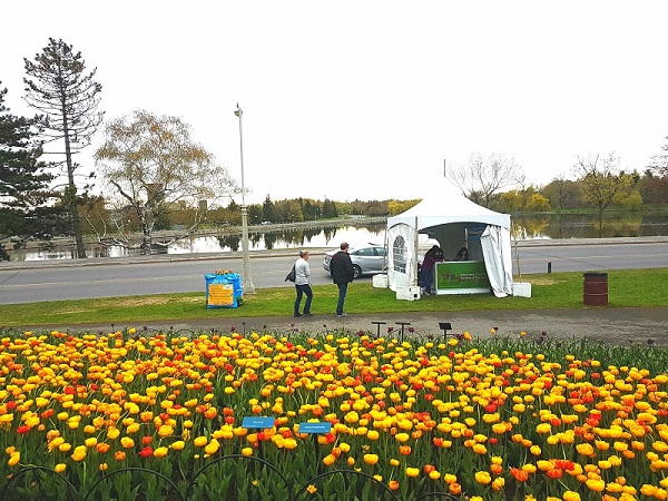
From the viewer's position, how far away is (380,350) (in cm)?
639

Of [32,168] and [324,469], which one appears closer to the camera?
[324,469]

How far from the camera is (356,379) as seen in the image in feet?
17.8

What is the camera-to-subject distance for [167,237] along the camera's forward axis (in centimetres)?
6569

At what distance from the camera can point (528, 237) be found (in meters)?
47.1

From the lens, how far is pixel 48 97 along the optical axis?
4175 cm

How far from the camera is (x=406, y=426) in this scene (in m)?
3.78

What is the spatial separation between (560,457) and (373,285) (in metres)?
14.9

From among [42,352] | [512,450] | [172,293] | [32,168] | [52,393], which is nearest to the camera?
[512,450]

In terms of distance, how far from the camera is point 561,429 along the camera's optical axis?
4.33 m

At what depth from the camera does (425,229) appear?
17.5 m

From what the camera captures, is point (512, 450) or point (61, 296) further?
point (61, 296)

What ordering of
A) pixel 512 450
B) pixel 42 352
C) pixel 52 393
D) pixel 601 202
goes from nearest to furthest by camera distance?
pixel 512 450, pixel 52 393, pixel 42 352, pixel 601 202

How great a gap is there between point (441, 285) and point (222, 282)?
272 inches

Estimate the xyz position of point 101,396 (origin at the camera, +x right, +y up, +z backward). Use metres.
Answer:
(-2.34, -1.48, -5.26)

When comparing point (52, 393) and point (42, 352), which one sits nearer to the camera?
point (52, 393)

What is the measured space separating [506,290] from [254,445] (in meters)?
13.3

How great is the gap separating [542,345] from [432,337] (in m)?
1.65

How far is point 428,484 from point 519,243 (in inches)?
1457

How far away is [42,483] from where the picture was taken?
3652 mm

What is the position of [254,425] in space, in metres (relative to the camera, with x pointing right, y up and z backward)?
(-0.55, -1.22, -3.64)

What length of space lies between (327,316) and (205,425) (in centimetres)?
852

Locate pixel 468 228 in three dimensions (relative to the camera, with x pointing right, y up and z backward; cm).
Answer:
(523, 85, -2036)
